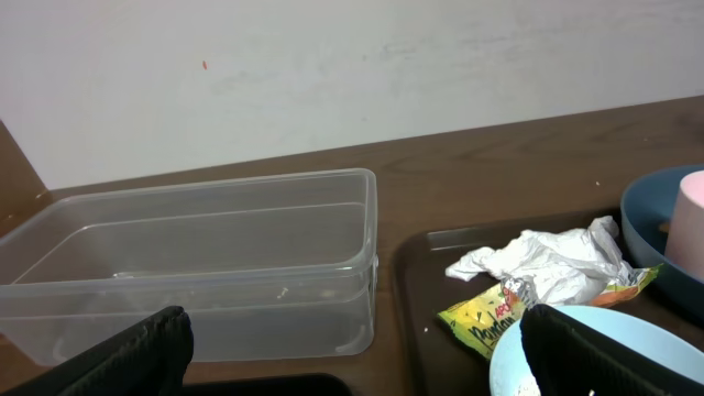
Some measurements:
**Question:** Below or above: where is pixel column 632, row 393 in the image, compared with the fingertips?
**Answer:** In the image, pixel column 632, row 393 is below the fingertips.

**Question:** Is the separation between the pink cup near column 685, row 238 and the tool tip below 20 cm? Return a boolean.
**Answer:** False

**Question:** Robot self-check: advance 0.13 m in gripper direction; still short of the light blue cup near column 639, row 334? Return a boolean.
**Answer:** False

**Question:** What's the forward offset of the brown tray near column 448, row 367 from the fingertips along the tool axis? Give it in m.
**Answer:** 0.102 m along the approach axis.

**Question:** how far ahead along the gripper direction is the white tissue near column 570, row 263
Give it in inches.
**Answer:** Close to 6.6 in.

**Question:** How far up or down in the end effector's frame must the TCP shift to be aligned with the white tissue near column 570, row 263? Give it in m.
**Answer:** For the arm to point straight at the white tissue near column 570, row 263, its up/down shift in the gripper frame is 0.103 m down.

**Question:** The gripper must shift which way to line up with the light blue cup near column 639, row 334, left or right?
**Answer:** Right.

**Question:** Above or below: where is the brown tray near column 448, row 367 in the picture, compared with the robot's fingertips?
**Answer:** The brown tray near column 448, row 367 appears below the robot's fingertips in the picture.

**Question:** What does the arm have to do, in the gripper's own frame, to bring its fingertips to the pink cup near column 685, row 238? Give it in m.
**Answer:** The TCP reaches the pink cup near column 685, row 238 after a tool-frame translation of 0.230 m to the right, 0.060 m down and 0.138 m forward.

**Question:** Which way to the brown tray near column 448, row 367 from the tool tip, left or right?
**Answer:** My answer: right.

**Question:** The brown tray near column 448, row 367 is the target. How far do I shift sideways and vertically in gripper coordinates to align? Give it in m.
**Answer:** The alignment correction needed for the brown tray near column 448, row 367 in the end effector's frame is 0.066 m to the right and 0.145 m down.

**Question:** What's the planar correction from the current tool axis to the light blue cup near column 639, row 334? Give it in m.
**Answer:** Move 0.162 m to the right and 0.085 m down.

